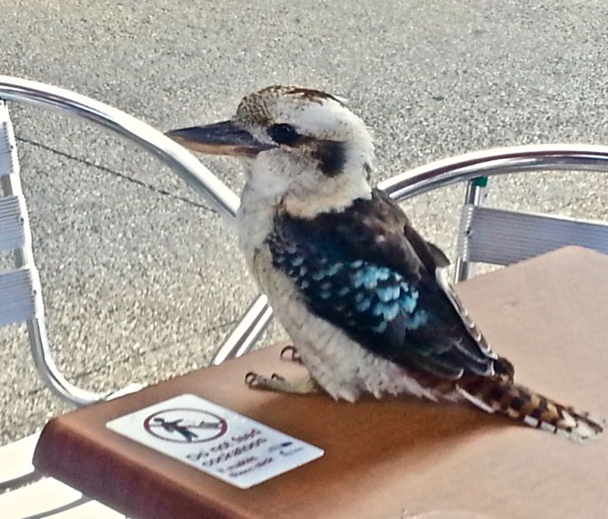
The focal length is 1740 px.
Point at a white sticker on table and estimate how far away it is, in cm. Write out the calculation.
Location: (216, 440)
Opposite edges: (108, 422), (319, 457)
Size in pixels = sqrt((319 - 108)**2 + (457 - 422)**2) = 214 px
Real size ~ 13.1 cm
Distance = focal length * real size / size in pixels = 1740 * 13.1 / 214 = 106.5 cm
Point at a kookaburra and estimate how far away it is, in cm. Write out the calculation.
Location: (356, 266)
Opposite edges: (234, 117), (577, 439)
Size in pixels = sqrt((577 - 234)**2 + (439 - 117)**2) = 470 px
Real size ~ 29.3 cm
Distance = focal length * real size / size in pixels = 1740 * 29.3 / 470 = 108.5 cm
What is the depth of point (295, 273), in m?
1.084
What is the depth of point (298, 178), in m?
1.078
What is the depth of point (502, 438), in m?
1.075
